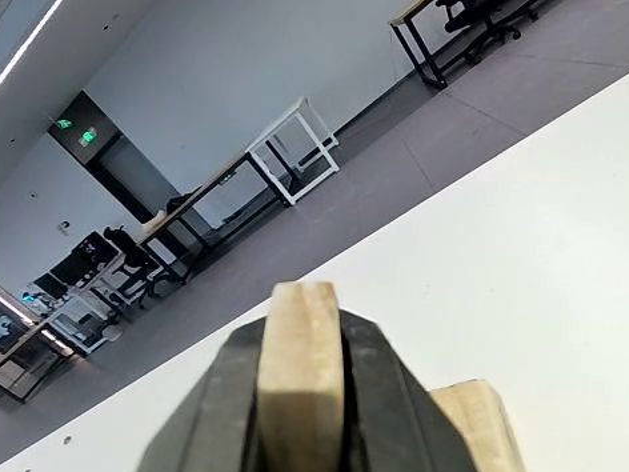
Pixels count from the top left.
Q1. If you measured straight from pixel 497,170 to pixel 331,396 with a ruler, what would you get?
A1. 15.1 in

Q2. From the camera's point of view, is pixel 547,336 or pixel 387,234 farther away?
A2. pixel 387,234

Q3. How far back is pixel 481,171 relative to pixel 337,364, as seen by the camera?
A3. 13.6 in

Q4. depth of pixel 497,170
A4. 15.4 in

Q5. So how far away from us is pixel 331,396 in this picture?
A5. 2.4 in

Q6. Please tell me the depth of pixel 619,207 as seen from the camera.
A6. 10.2 in

Q7. How far do you reckon pixel 619,207 is from pixel 481,171?
A7. 6.3 in

Q8. How far is pixel 387,234 located from pixel 337,364?
A8. 14.9 in

